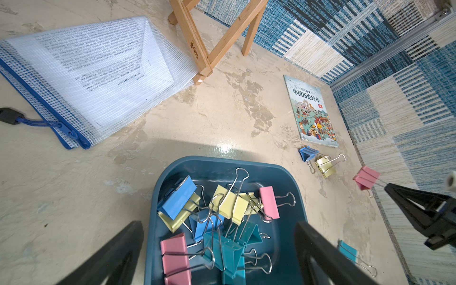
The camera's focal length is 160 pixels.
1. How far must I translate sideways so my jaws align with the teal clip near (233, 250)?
1.6 centimetres right
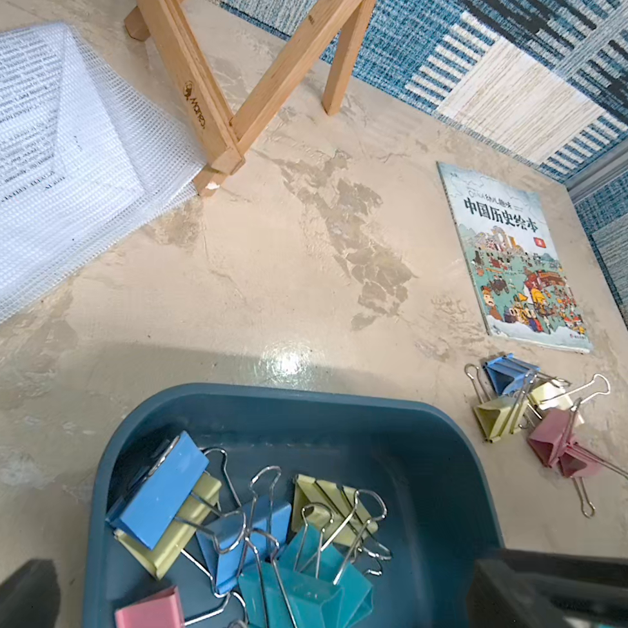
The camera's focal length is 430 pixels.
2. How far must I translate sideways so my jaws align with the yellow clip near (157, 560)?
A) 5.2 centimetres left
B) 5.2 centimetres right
A)
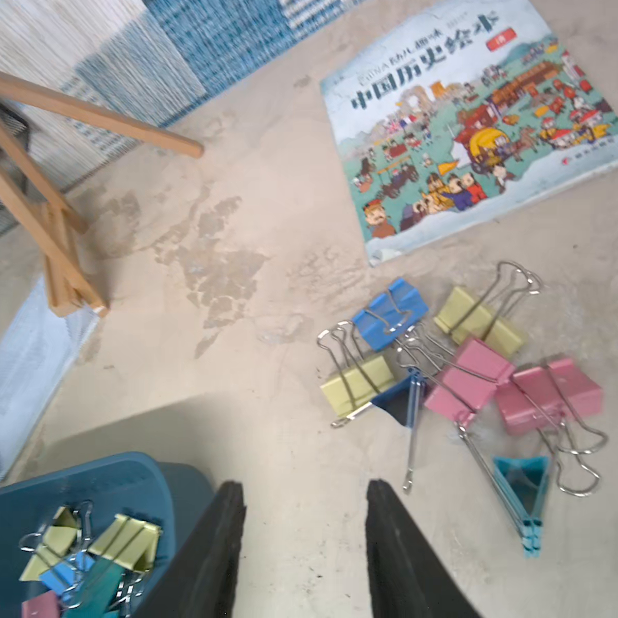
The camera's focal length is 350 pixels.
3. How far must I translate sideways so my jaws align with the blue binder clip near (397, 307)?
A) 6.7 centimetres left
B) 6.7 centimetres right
B)
